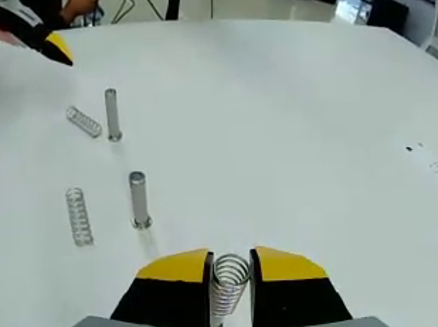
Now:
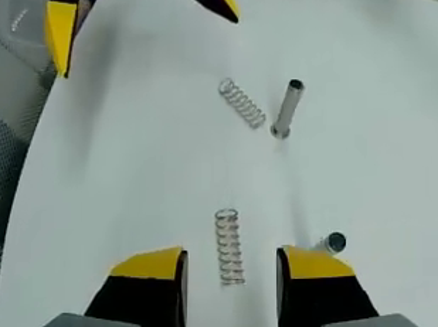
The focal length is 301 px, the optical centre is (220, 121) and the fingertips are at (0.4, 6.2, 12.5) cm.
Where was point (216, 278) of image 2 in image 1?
[73, 243]
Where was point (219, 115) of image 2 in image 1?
[68, 135]
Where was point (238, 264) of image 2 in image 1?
[85, 229]
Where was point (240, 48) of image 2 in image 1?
[83, 86]
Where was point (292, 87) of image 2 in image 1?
[106, 94]
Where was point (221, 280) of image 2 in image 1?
[76, 243]
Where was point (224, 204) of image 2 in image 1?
[73, 191]
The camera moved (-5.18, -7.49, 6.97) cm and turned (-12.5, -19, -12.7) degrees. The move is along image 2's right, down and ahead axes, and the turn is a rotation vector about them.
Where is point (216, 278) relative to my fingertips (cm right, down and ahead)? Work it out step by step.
Same point in image 1: (73, 243)
Lens distortion: noticeable, but triangulation still works here
With the camera's turn undone = (73, 243) rotated by (12.5, 19, 12.7) degrees = (174, 144)
Disparity in y = 144 - 278 = -134 px
Pixels from centre = 144 - 121 = 23 px
Depth = (focal length * move down - pixels from centre * move ahead) / disparity = (301 * (-7.49) - 23 * 6.97) / (-134) = (-2254.49 - 160.31) / (-134) = -2414.8 / (-134) = 18.0 cm
Right of the camera ≈ -0.3 cm
Down from the camera ≈ 10.4 cm
From the fingertips = (right, down, depth) - fingertips = (-0.3, 10.4, 18.0) - (0.4, 6.2, 12.5) = (-0.7, 4.2, 5.5) cm
Would closing now pinch that exact spot? no
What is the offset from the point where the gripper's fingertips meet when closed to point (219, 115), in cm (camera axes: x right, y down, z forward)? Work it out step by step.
Same point in image 1: (68, 135)
Lens distortion: noticeable, but triangulation still works here
With the camera's turn undone = (68, 135) rotated by (12.5, 19, 12.7) degrees = (184, 50)
Disparity in y = 50 - 115 = -65 px
Pixels from centre = 50 - 121 = -71 px
Depth = (focal length * move down - pixels from centre * move ahead) / disparity = (301 * (-7.49) - (-71) * 6.97) / (-65) = (-2254.49 - (-494.87)) / (-65) = -1759.62 / (-65) = 27.1 cm
Right of the camera = (x - centre x) * depth / focal length = (219 - 220) * 27.1 / 301 = -0.1 cm
Down from the camera = (y - centre y) * depth / focal length = (115 - 121) * 27.1 / 301 = -0.5 cm
From the fingertips = (right, down, depth) - fingertips = (-0.1, -0.5, 27.1) - (0.4, 6.2, 12.5) = (-0.5, -6.7, 14.6) cm
Would closing now pinch that exact spot? no
